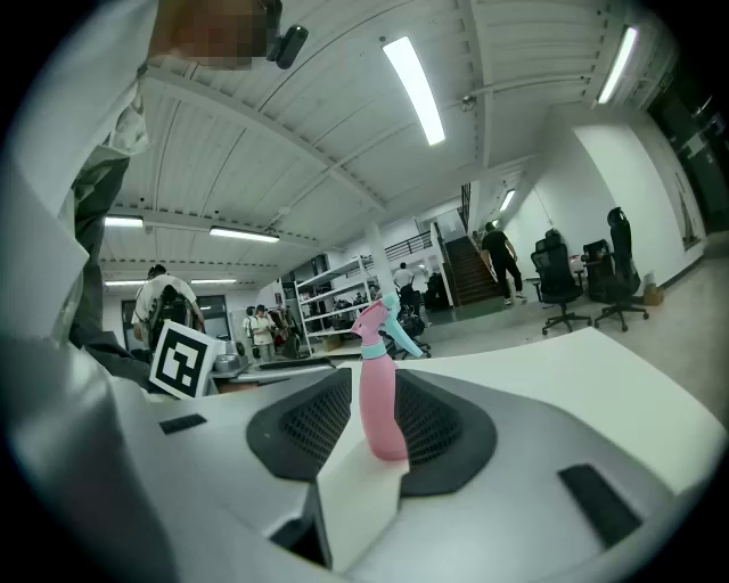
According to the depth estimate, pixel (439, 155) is 2.2 metres from the camera.
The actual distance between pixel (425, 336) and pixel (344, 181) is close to 3.0 metres.
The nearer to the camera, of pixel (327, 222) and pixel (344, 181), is pixel (344, 181).
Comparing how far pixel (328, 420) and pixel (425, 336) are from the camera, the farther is pixel (425, 336).
